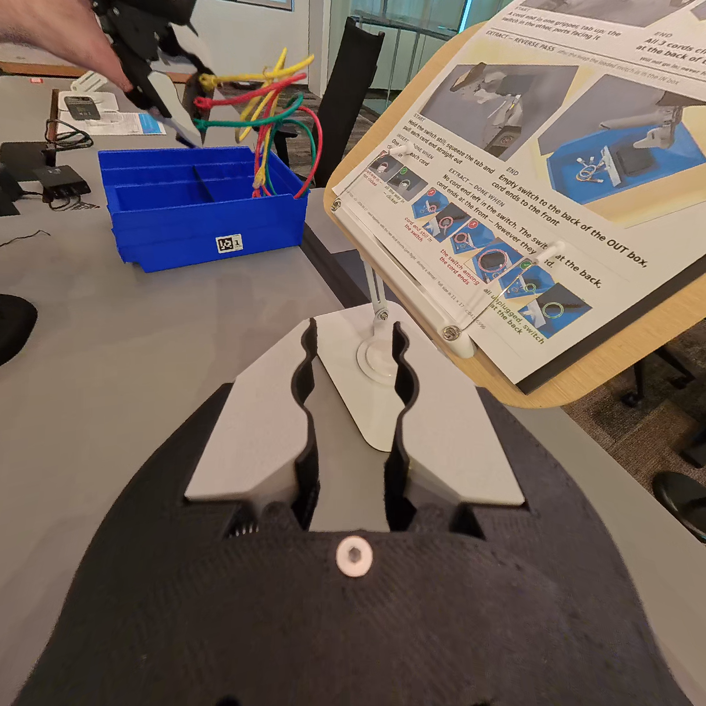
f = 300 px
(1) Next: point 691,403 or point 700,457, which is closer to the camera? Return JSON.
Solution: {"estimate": "point 700,457"}
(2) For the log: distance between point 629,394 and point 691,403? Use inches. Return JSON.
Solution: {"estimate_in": 15.5}
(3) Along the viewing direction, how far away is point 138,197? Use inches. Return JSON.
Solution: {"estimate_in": 21.1}
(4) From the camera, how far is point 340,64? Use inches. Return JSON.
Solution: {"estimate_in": 43.1}
